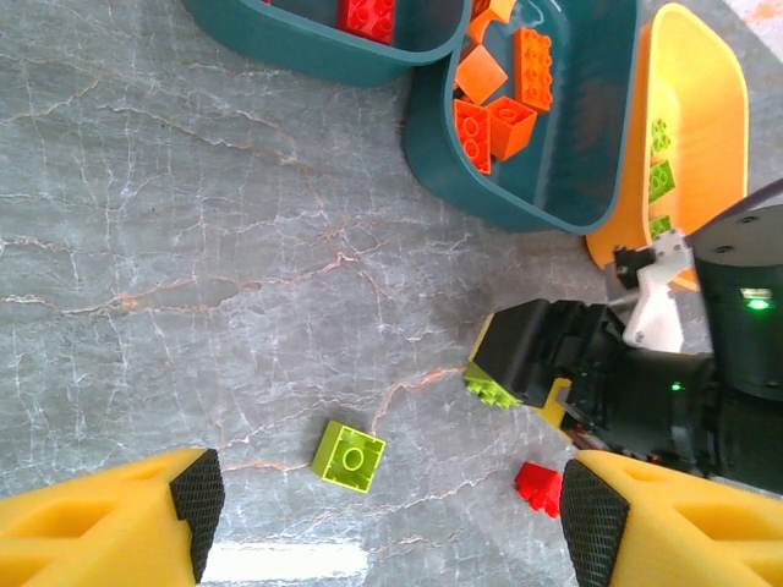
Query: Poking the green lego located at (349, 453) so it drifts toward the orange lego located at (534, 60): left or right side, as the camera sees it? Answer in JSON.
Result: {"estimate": "left"}
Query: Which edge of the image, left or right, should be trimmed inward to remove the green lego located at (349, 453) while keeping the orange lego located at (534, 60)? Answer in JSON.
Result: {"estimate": "left"}
